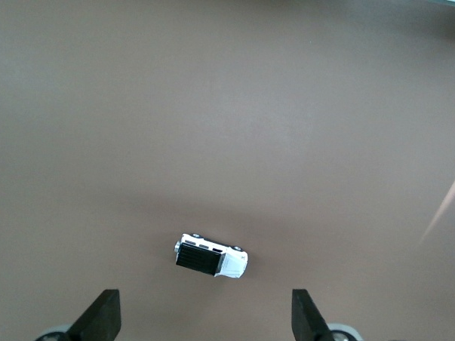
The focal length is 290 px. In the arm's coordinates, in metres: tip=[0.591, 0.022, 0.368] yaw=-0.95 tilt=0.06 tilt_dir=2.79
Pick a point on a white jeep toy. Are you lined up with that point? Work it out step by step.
White jeep toy: at (211, 258)
Spot straight below the gripper: (229, 192)
Error right in the image ~ -0.030 m
Error up in the image ~ -0.106 m
Image right, in the arm's axes = (cos(yaw), sin(yaw)) = (cos(-0.95), sin(-0.95)) = (0.582, -0.813)
Image up, in the arm's axes = (-sin(yaw), cos(yaw)) = (0.813, 0.582)
Move = error right * image right + error up * image up = -0.030 * (0.582, -0.813) + (-0.106) * (0.813, 0.582) = (-0.104, -0.037) m
Goal = tip + move = (0.591, 0.022) + (-0.104, -0.037) = (0.487, -0.015) m
Distance to move = sqrt((-0.104)**2 + (-0.037)**2) = 0.110 m
Lined up (within 0.02 m)? 0.110 >= 0.02, so no
